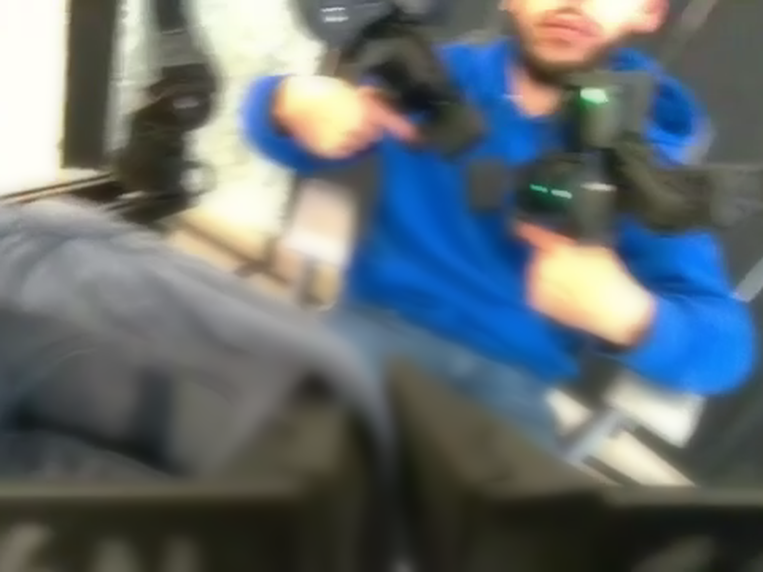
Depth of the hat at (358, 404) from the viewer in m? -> 0.086
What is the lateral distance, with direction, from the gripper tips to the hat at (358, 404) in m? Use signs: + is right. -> -0.005
